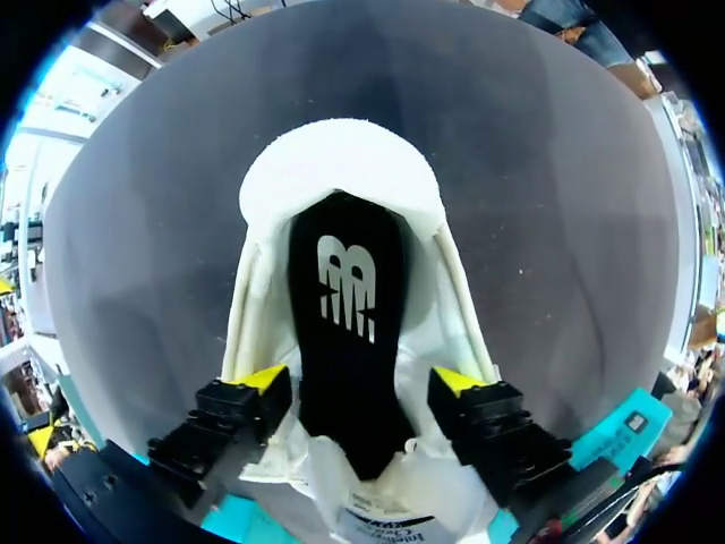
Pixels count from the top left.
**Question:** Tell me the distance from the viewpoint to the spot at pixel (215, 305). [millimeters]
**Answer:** 174 millimeters

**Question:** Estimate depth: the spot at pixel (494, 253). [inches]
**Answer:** 6.5 inches

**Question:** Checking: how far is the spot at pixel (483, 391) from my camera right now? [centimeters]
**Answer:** 6.9 centimeters

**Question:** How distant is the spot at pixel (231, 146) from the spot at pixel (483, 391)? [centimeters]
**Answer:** 22.6 centimeters

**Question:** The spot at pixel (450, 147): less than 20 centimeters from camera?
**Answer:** Yes

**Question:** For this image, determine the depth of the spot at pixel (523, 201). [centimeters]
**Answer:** 15.7 centimeters

